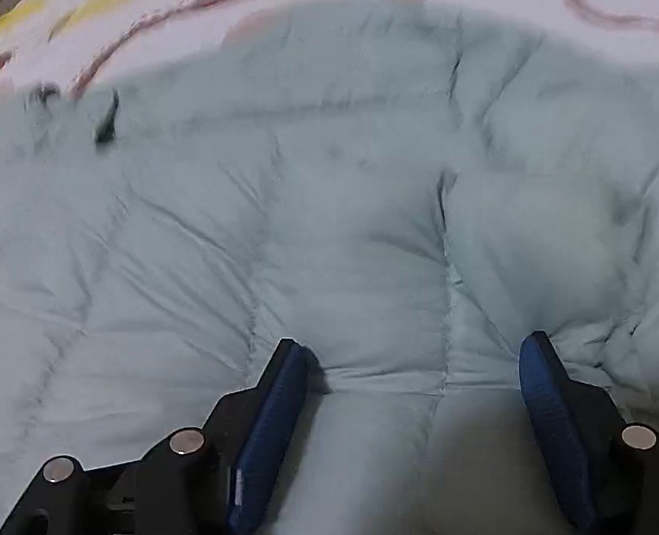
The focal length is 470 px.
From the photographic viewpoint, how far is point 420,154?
146 mm

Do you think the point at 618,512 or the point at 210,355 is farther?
the point at 210,355

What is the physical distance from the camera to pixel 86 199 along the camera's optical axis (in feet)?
0.57

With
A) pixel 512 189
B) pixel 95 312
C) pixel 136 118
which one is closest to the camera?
pixel 512 189

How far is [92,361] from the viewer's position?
0.13 metres

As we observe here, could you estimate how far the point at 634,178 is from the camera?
120 millimetres

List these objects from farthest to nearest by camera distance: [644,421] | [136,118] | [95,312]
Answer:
1. [136,118]
2. [95,312]
3. [644,421]

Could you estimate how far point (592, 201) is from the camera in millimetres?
111

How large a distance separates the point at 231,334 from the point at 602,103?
14.3 centimetres

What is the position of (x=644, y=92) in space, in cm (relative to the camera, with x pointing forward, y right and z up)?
(13.8, 11.7, 6.6)

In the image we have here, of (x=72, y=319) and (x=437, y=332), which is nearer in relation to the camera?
(x=437, y=332)

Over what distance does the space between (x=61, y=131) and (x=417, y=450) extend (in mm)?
222

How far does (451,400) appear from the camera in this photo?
10.2 cm

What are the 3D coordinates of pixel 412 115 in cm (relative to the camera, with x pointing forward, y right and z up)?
(16.0, 2.9, 5.4)

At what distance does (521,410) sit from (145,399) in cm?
9.7

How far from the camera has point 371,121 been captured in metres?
0.16

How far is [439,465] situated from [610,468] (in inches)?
1.51

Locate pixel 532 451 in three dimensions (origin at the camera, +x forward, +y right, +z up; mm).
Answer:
(90, 42, -41)

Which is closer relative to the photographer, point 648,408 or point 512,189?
point 648,408

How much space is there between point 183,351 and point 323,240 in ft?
0.17

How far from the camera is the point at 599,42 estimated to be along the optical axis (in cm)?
18.9

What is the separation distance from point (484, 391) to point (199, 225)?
0.10 m

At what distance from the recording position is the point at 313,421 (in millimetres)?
104
